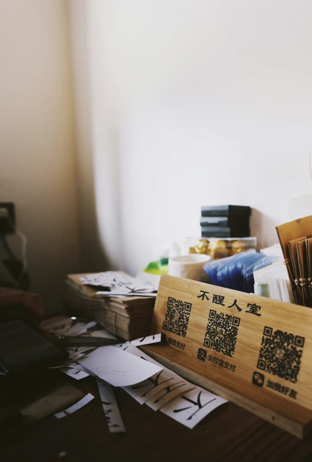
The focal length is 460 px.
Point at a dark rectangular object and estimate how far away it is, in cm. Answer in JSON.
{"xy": [225, 211], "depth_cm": 71.0}
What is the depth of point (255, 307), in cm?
51.5
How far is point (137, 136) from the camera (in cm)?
95.4
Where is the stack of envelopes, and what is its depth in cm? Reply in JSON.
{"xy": [109, 307], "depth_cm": 67.2}
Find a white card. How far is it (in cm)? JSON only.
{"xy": [118, 366], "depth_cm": 55.2}
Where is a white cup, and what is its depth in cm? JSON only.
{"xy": [189, 266], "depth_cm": 65.7}
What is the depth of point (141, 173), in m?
0.958
